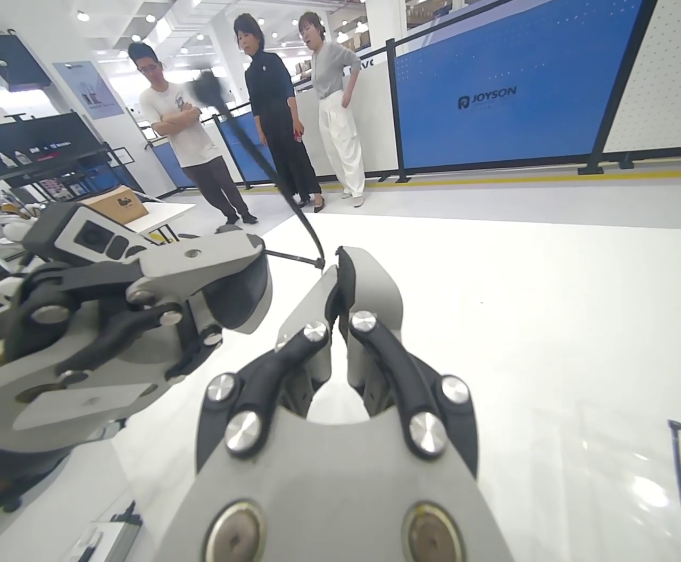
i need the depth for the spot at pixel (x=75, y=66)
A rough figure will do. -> 3.1 m
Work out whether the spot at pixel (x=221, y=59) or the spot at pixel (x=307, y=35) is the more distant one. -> The spot at pixel (x=221, y=59)
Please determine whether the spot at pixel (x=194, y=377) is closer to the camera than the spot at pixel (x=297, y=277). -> Yep
